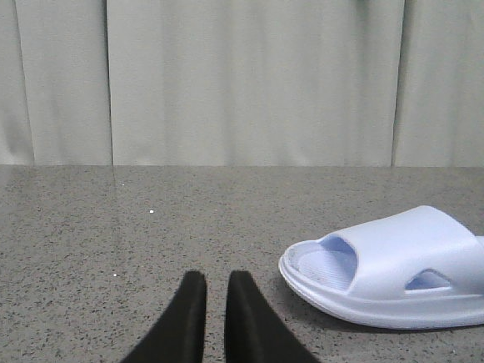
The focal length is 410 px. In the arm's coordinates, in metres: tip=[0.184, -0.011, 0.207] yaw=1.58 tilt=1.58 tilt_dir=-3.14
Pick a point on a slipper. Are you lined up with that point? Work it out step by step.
Slipper: at (405, 270)
Where the gripper would land if it went straight down: below the image
Offset right in the image ~ 0.123 m
Offset up in the image ~ 0.130 m
Image right, in the arm's axes = (cos(yaw), sin(yaw)) = (cos(1.58), sin(1.58)) = (-0.009, 1.000)
Image up, in the arm's axes = (-sin(yaw), cos(yaw)) = (-1.000, -0.009)
Move = offset right * image right + offset up * image up = 0.123 * (-0.009, 1.000) + 0.130 * (-1.000, -0.009) = (-0.131, 0.122) m
Goal = tip + move = (0.184, -0.011) + (-0.131, 0.122) = (0.053, 0.111) m
Distance to move = sqrt((-0.131)**2 + 0.122**2) = 0.179 m
Lined up (within 0.02 m)? 0.179 >= 0.02, so no
